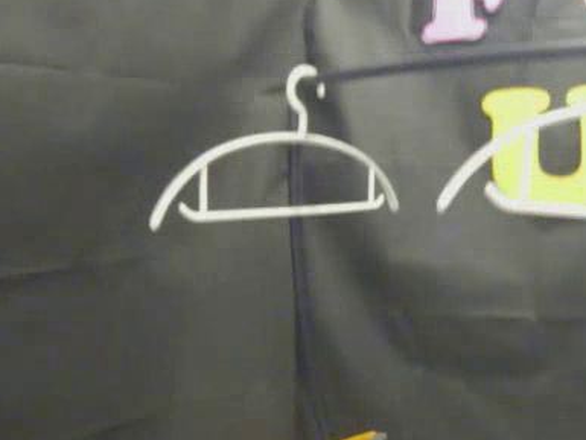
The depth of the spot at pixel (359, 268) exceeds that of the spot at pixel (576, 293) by 315 millimeters.
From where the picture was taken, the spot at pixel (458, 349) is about 1021 millimeters away.
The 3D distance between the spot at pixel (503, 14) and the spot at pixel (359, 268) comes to 794 millimeters.
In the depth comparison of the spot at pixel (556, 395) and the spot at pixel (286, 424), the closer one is the spot at pixel (556, 395).
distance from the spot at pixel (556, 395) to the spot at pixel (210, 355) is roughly 797 millimeters
